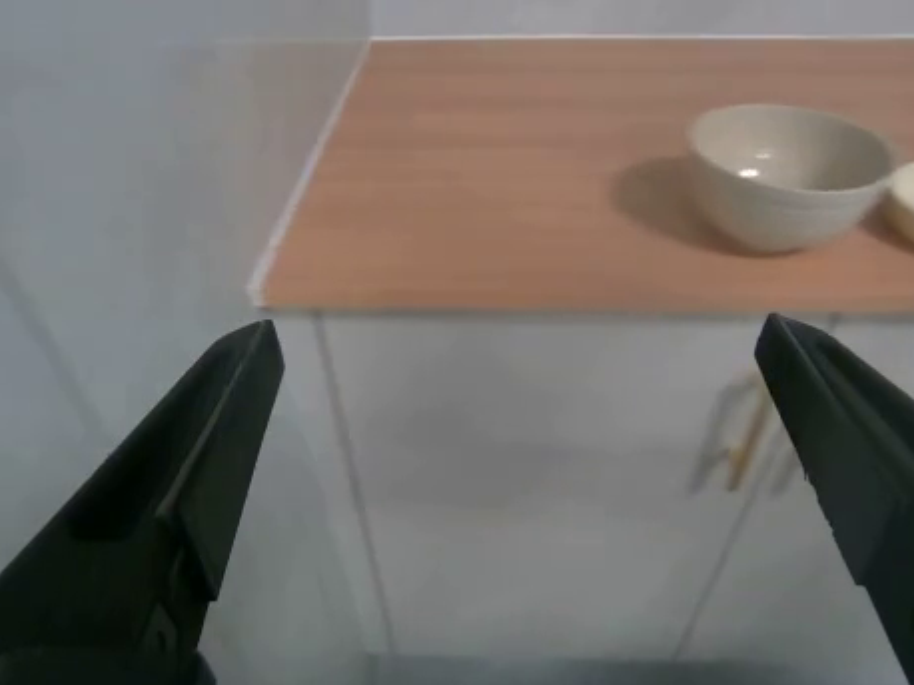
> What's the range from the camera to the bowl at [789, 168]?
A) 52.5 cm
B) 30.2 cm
A) 52.5 cm
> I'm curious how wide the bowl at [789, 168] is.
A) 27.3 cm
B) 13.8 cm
B) 13.8 cm
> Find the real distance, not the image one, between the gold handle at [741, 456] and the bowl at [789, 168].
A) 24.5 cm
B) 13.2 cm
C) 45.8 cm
A) 24.5 cm
